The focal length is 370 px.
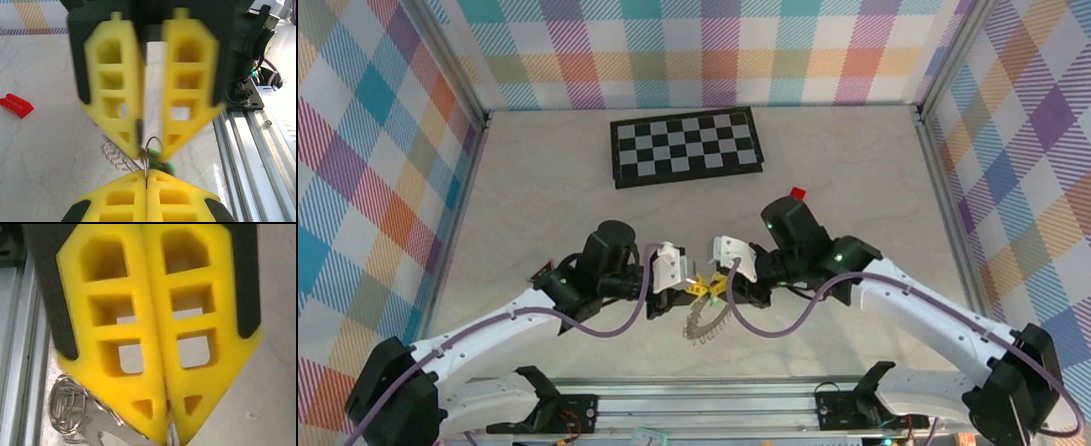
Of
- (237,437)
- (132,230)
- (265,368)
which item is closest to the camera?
(132,230)

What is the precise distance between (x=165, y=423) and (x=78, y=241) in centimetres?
5.0

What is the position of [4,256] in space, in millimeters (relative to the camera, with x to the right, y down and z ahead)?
(-140, -77, 361)

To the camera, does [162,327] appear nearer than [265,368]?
Yes

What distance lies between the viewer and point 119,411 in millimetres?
95

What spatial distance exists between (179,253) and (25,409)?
0.807 ft

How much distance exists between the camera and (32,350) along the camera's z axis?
32.0cm

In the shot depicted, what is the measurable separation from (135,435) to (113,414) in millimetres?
23

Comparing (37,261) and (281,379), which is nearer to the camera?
(37,261)

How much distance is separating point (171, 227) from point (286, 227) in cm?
32.1

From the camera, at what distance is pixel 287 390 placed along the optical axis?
0.939 feet

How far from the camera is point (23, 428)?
29.1 cm

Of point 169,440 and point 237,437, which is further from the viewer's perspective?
point 237,437

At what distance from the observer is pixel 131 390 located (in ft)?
0.305

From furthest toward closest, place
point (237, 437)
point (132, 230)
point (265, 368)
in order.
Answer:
point (265, 368)
point (237, 437)
point (132, 230)

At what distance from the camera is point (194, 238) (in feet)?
0.278

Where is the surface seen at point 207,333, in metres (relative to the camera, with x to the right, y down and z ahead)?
(0.016, 0.000, 0.095)

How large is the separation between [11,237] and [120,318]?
1.006ft

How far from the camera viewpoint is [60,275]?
86 mm

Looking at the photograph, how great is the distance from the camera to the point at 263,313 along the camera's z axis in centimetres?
31.8

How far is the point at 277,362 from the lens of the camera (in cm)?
29.8

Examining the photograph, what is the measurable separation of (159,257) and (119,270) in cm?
1.7

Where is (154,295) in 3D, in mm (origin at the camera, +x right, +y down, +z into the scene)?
(2, -9, 86)
